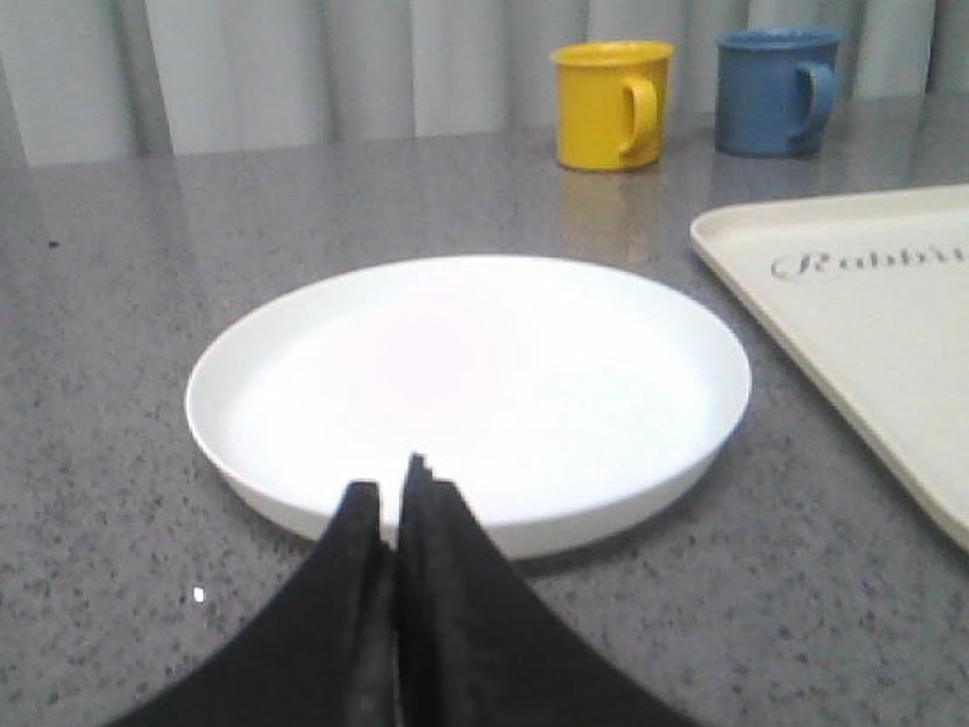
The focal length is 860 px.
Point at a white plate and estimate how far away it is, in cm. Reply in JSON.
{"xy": [466, 387], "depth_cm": 31.3}
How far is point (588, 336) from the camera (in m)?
0.33
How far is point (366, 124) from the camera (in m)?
0.71
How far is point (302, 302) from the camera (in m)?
0.36
